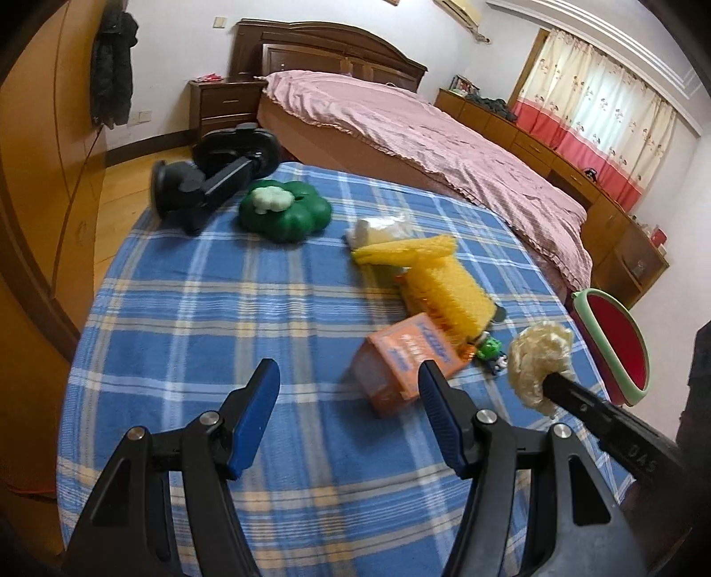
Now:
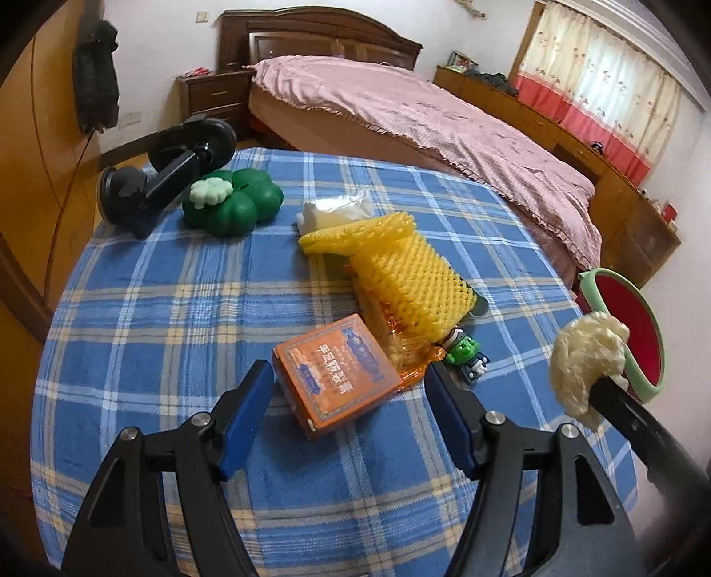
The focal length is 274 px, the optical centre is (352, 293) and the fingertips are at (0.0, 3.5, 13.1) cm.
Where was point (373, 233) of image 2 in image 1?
[430, 250]
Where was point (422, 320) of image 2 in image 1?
[464, 321]
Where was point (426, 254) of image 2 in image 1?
[460, 270]
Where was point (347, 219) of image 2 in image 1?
[392, 237]
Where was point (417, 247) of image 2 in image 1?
[453, 264]
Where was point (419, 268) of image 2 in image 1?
[458, 281]
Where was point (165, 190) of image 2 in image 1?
[222, 192]
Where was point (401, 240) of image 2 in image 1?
[445, 257]
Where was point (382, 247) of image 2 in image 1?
[432, 262]
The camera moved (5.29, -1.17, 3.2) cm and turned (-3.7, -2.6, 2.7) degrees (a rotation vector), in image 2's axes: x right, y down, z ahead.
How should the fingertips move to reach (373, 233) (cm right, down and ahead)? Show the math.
Match in image 1: (430, 250)
Lens distortion: small
Without the rotation = (430, 250) rotated by (3.7, 2.6, -2.7) degrees = (442, 227)
Disparity in x = 442 - 373 = 69 px
Pixels from centre = 442 - 352 = 90 px
Depth = (focal length * move right - pixels from centre * move ahead) / disparity = (274 * 5.29 - 90 * 3.2) / 69 = (1449.46 - 288) / 69 = 1161.46 / 69 = 16.8 cm
Right of the camera = (x - centre x) * depth / focal length = (373 - 352) * 16.8 / 274 = 1.3 cm
Down from the camera = (y - centre y) * depth / focal length = (233 - 293) * 16.8 / 274 = -3.7 cm
From the fingertips = (right, down, depth) - fingertips = (1.3, -3.7, 16.8) - (0.0, 3.5, 13.1) = (1.3, -7.2, 3.7) cm
Between the fingers? no
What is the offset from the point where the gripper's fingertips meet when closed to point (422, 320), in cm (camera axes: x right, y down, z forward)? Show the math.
Match in image 1: (464, 321)
Lens distortion: too large to triangulate
Depth by eye ~ 15.8 cm
Right of the camera ~ 4.2 cm
Down from the camera ~ 1.6 cm
From the fingertips = (right, down, depth) - fingertips = (4.2, 1.6, 15.8) - (0.0, 3.5, 13.1) = (4.2, -1.9, 2.7) cm
Between the fingers? no
